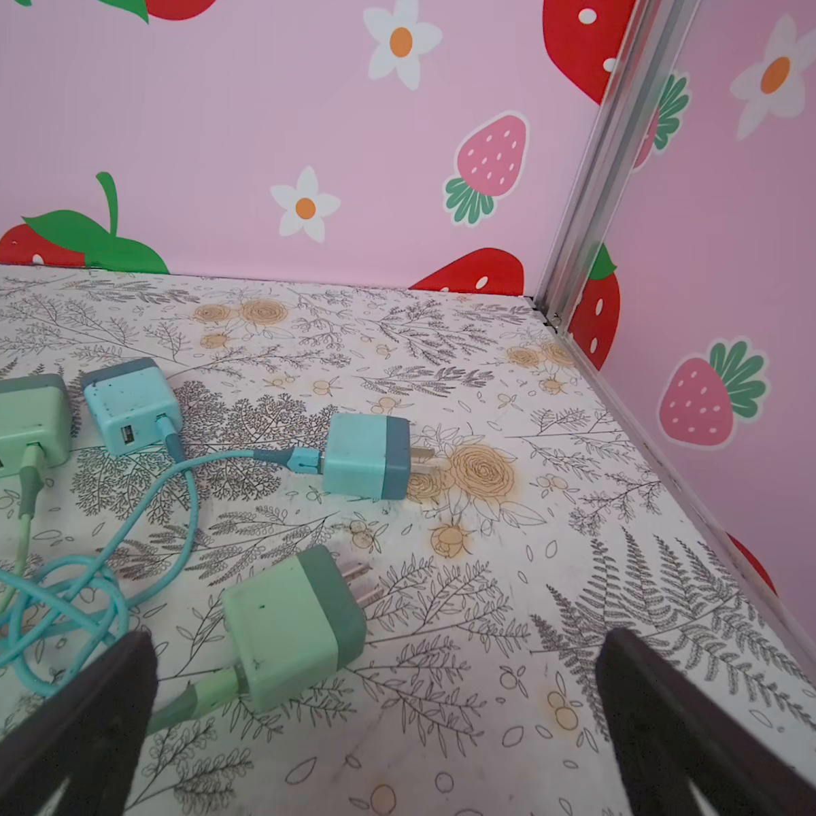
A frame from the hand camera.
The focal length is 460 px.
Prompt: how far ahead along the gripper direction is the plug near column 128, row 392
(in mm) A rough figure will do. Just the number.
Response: 165

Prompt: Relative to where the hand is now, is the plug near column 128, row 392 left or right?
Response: left

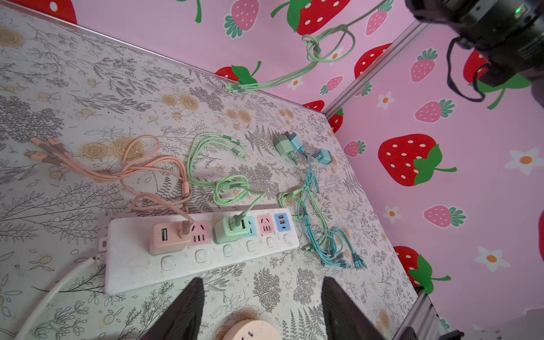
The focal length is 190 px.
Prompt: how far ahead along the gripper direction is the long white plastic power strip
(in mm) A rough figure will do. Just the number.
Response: 93

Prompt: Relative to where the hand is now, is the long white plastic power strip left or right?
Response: left

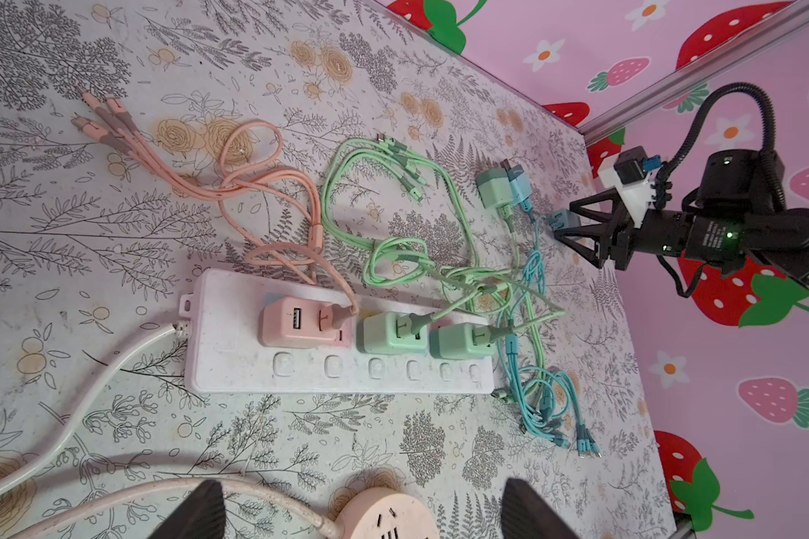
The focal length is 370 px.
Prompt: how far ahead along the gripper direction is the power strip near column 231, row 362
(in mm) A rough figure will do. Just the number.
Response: 143

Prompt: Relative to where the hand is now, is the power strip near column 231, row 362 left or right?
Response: left

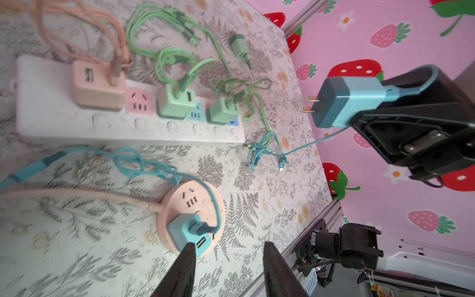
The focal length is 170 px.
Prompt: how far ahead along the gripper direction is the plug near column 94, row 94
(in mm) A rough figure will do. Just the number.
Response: 107

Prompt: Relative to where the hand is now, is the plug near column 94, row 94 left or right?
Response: left

